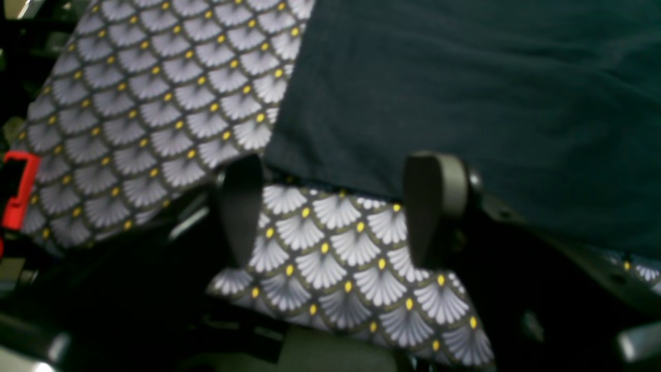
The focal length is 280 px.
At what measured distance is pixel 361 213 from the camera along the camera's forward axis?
19.3 centimetres

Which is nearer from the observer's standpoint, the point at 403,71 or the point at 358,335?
the point at 358,335

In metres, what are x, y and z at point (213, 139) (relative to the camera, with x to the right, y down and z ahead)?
(-0.092, -0.037, 0.211)

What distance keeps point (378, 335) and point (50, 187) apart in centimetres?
25.7

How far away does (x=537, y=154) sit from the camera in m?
0.20

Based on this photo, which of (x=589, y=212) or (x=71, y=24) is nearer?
(x=589, y=212)

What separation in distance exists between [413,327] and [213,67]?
24.1 cm

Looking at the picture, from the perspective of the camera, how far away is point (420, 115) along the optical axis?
208 millimetres

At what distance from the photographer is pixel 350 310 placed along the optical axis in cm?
17.6

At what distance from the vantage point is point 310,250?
0.19 m

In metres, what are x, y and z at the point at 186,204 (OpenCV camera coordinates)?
(-0.041, 0.004, 0.077)

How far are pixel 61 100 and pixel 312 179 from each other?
0.22 meters

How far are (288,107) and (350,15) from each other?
0.10 meters

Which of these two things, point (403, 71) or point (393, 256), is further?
point (403, 71)

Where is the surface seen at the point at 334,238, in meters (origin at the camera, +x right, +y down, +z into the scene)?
(-0.001, 0.034, 0.189)

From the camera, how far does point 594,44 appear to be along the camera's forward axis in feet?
0.72

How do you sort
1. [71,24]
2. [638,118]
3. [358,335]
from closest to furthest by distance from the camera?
[358,335]
[638,118]
[71,24]

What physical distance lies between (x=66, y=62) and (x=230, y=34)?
13.9 cm

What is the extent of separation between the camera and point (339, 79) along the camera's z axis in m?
0.22

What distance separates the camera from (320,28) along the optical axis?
0.760 ft

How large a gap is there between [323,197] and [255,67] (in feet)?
0.40

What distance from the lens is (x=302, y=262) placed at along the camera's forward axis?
0.18 m

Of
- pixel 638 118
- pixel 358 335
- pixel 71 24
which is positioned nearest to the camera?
pixel 358 335
